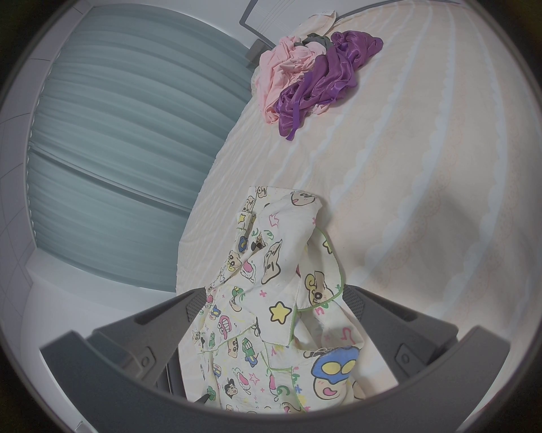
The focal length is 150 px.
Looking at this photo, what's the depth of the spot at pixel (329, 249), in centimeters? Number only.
15.9
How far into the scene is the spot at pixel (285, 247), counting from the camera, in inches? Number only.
5.8
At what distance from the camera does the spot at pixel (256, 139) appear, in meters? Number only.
0.459
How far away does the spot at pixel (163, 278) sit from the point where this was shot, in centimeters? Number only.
174.9
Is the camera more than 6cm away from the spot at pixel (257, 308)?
Yes.
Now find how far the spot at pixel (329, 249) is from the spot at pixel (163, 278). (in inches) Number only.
95.7
